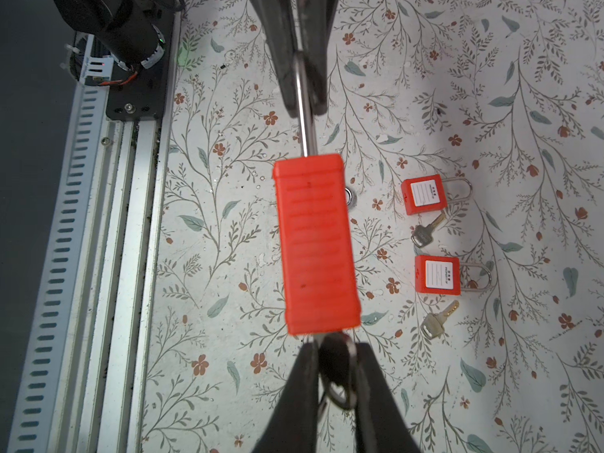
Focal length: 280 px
**Question:** The key seen at column 434, row 320: left or right of the hand? Reply in plain English.
**Answer:** With the gripper as reference, the key seen at column 434, row 320 sits to the right.

**Question:** How far forward until the jaws are level with the key seen at column 434, row 320? Reply in plain English.
**Answer:** Along the gripper's pointing direction, the key seen at column 434, row 320 lies ahead of the fingertips by 160 mm.

